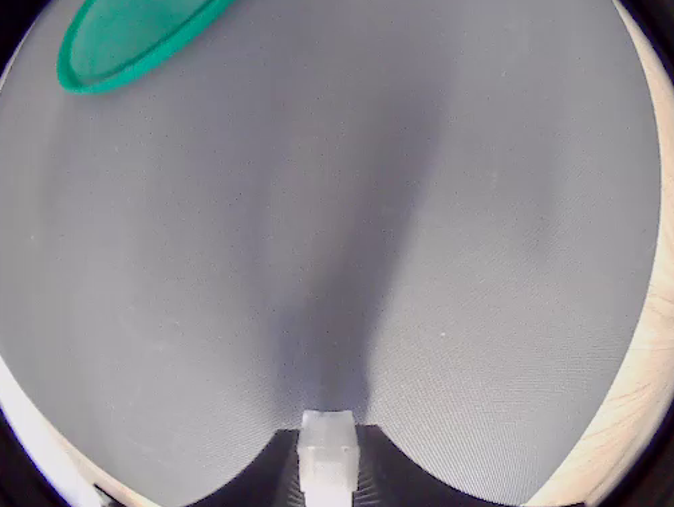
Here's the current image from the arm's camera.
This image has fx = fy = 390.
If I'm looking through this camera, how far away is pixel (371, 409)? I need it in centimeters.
8.6 cm, roughly.
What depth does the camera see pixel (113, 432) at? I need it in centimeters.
Close to 9.4 cm.
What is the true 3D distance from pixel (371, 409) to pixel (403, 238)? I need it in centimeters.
That's roughly 4.3 cm.
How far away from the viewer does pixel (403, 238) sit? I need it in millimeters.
The camera is 80 mm from pixel (403, 238).
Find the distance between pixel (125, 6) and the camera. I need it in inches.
It's roughly 2.6 in from the lens.
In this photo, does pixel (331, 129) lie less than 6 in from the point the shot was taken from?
Yes
